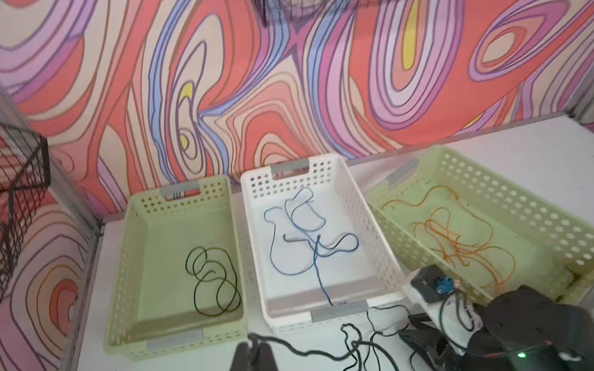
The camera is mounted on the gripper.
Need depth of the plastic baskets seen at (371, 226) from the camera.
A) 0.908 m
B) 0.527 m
B
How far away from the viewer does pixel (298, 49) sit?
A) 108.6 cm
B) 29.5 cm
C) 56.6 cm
C
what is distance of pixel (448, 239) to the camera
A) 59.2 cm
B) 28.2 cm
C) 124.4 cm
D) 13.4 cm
A
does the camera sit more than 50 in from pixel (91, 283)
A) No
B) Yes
A
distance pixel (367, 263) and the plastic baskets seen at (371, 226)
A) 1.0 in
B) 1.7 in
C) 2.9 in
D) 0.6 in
C
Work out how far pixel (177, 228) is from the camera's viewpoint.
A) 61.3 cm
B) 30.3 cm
A
